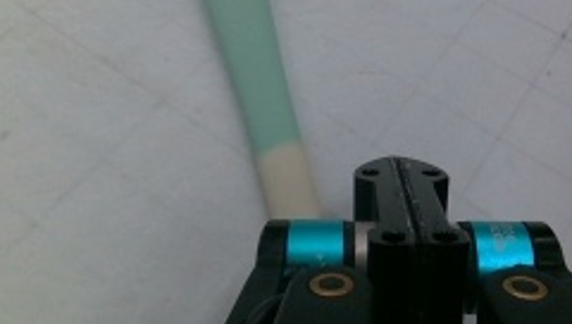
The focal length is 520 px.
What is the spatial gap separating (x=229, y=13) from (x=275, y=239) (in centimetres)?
8.0

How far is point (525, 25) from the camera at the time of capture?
0.138 metres

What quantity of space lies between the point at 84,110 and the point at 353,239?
0.081m

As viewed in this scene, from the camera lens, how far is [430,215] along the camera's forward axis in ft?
0.263

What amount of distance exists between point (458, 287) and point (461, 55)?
0.079 metres

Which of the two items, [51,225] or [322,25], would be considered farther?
[322,25]

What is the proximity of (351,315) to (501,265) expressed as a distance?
28 mm

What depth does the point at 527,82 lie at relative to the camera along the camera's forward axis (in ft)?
0.422

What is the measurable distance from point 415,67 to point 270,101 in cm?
3.9

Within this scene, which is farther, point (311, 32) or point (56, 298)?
point (311, 32)

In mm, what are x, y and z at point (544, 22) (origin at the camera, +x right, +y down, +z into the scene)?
(72, -39, 138)

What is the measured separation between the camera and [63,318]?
0.108 m

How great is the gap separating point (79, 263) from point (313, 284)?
6.4cm

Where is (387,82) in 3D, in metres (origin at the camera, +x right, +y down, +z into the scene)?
(0.026, -0.020, 0.131)

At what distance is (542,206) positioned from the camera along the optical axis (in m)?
0.113

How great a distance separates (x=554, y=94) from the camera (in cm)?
12.6

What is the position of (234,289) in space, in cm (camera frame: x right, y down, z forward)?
(-1.0, 2.6, 10.9)

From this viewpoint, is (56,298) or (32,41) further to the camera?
(32,41)

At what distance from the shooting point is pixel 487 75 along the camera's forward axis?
130 mm

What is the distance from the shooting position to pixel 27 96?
0.134 m

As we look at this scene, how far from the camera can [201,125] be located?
0.128 meters
